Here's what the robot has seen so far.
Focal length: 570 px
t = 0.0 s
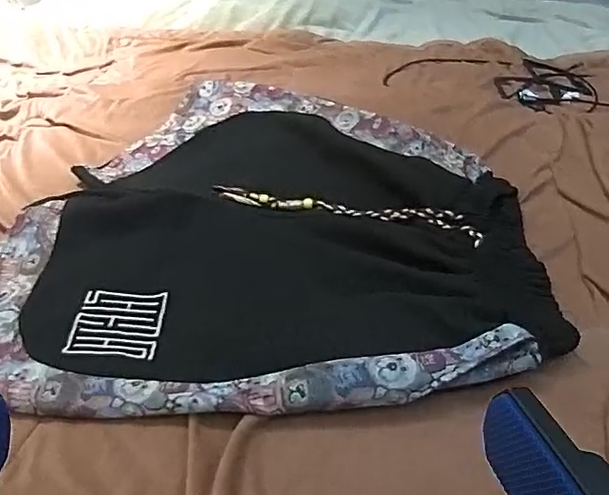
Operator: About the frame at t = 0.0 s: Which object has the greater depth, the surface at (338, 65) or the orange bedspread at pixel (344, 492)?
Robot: the surface at (338, 65)
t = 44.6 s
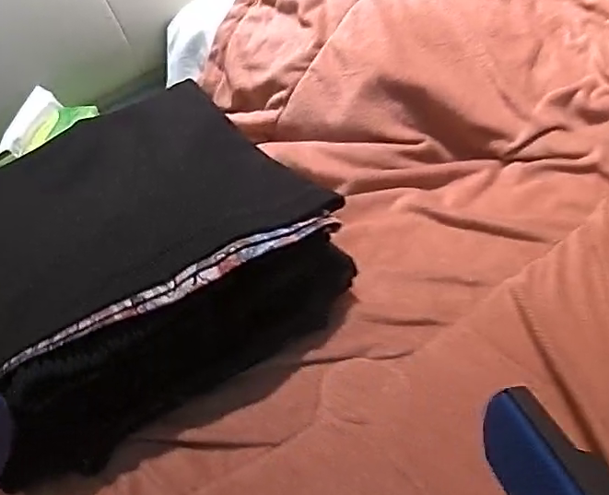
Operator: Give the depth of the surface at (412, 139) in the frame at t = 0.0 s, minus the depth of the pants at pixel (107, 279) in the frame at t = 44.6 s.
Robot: 26.0 centimeters
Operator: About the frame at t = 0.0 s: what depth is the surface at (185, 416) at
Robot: 33.7 centimeters
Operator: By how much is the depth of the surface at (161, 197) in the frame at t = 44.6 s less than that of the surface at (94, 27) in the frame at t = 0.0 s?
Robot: 76.7 centimeters
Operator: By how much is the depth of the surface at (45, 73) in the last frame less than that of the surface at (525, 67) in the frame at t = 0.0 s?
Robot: 14.9 centimeters
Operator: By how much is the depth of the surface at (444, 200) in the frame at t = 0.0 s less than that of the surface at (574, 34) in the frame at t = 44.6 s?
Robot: 12.3 centimeters
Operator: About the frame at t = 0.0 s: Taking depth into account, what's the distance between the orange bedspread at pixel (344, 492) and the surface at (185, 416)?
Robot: 10.6 centimeters
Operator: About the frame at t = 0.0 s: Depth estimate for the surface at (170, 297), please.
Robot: 40.7 centimeters
